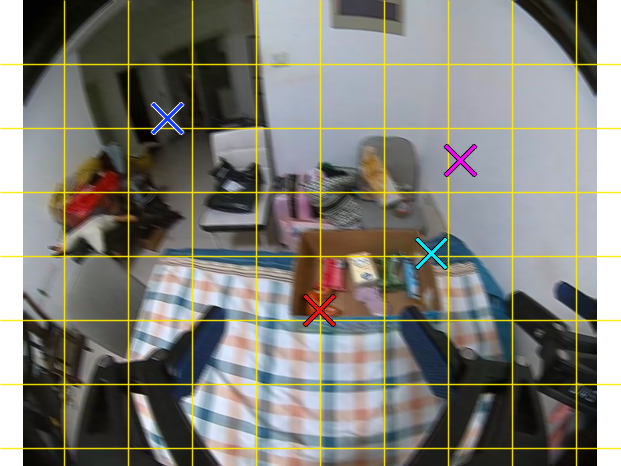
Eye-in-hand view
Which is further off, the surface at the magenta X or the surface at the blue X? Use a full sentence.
Of the surface at the magenta X and the surface at the blue X, the camera is farther from the surface at the blue X.
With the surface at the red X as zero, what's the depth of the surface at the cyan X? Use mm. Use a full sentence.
From the viewpoint, the surface at the cyan X is farther than the surface at the red X by approximately 120 millimeters.
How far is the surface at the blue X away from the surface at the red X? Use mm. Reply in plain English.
Straight-line distance, the surface at the blue X to the surface at the red X: 4871 millimeters.
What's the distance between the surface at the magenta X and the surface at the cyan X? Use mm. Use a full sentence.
The distance from the surface at the magenta X to the surface at the cyan X is 532 millimeters.
